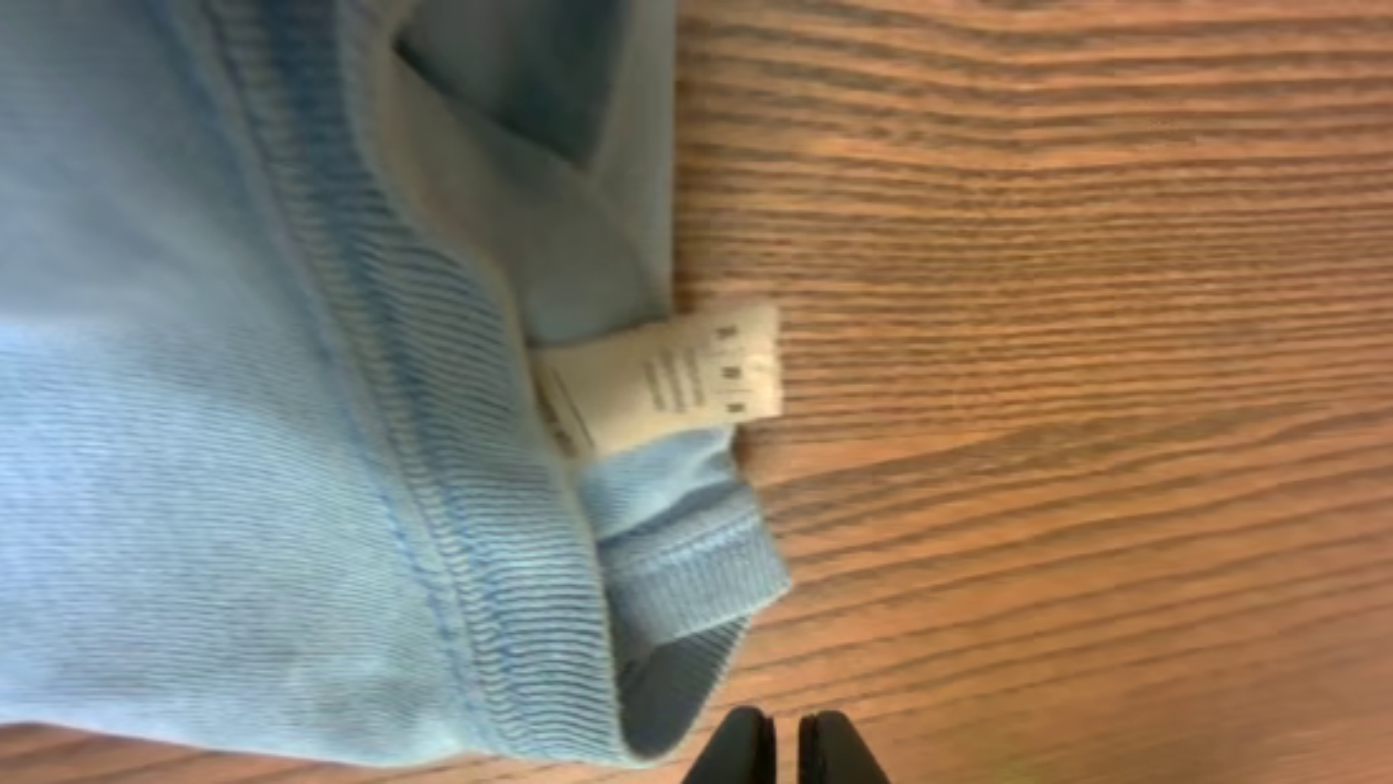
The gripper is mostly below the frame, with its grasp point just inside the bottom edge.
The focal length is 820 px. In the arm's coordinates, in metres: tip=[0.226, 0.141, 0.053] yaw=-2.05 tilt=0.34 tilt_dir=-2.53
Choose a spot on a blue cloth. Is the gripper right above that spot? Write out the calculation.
Blue cloth: pixel (327, 193)
Going straight down, the gripper lands at: (691, 494)
Gap right in the image ≈ -0.042 m
Gap up in the image ≈ 0.053 m
Image right, in the arm's axes = (cos(yaw), sin(yaw)) = (cos(-2.05), sin(-2.05)) = (-0.461, -0.887)
Image up, in the arm's axes = (-sin(yaw), cos(yaw)) = (0.887, -0.461)
Move = gap right · image right + gap up · image up = -0.042 · (-0.461, -0.887) + 0.053 · (0.887, -0.461) = (0.066, 0.013) m
Target = tip + move = (0.226, 0.141) + (0.066, 0.013) = (0.292, 0.154) m
Length of the move = √(0.066² + 0.013²) = 0.067 m
Lined up (within 0.02 m)? 0.067 ≥ 0.02, so no
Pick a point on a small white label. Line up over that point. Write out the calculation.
Small white label: pixel (658, 380)
Going straight down, the gripper lands at: (691, 494)
Gap right in the image ≈ -0.004 m
Gap up in the image ≈ 0.021 m
Image right, in the arm's axes = (cos(yaw), sin(yaw)) = (cos(-2.05), sin(-2.05)) = (-0.461, -0.887)
Image up, in the arm's axes = (-sin(yaw), cos(yaw)) = (0.887, -0.461)
Move = gap right · image right + gap up · image up = -0.004 · (-0.461, -0.887) + 0.021 · (0.887, -0.461) = (0.020, -0.006) m
Target = tip + move = (0.226, 0.141) + (0.020, -0.006) = (0.246, 0.135) m
Length of the move = √(0.020² + (-0.006)²) = 0.021 m
Lined up before the move (within 0.02 m)? 0.021 ≥ 0.02, so no
